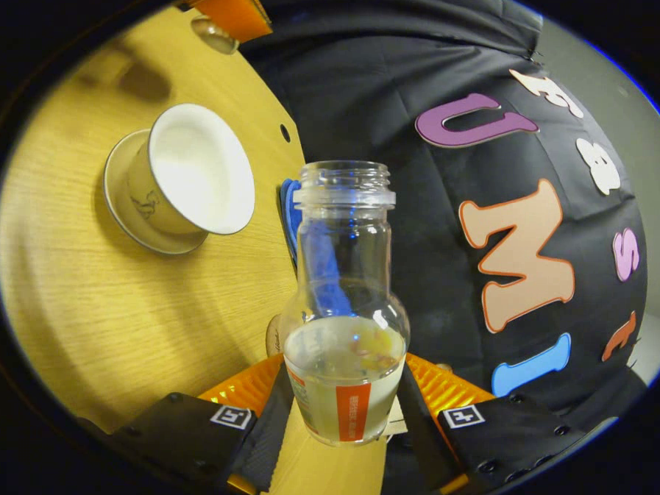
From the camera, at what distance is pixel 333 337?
0.274 feet

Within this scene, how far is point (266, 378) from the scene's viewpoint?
97 mm

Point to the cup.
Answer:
[189,172]

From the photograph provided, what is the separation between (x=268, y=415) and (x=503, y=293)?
54.3 centimetres

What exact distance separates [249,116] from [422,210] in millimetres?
417

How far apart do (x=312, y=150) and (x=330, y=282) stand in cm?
61.2

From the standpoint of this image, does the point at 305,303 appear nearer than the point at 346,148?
Yes

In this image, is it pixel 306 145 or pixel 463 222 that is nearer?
pixel 463 222

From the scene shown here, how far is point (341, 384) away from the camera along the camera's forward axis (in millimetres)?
80

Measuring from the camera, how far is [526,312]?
0.387m

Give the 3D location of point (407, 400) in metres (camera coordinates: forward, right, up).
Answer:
(0.086, 0.036, -0.084)

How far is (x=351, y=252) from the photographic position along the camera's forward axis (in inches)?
3.36

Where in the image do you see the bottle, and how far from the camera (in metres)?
[343, 303], 0.087 metres

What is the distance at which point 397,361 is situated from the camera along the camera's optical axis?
87 millimetres

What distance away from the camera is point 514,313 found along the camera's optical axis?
15.66 inches

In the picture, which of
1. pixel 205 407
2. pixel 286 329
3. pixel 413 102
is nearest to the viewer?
pixel 205 407

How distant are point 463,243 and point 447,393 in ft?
1.522

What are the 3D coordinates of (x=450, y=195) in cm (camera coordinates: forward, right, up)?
(48.3, 27.7, 13.9)

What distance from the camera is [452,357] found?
43.1 cm
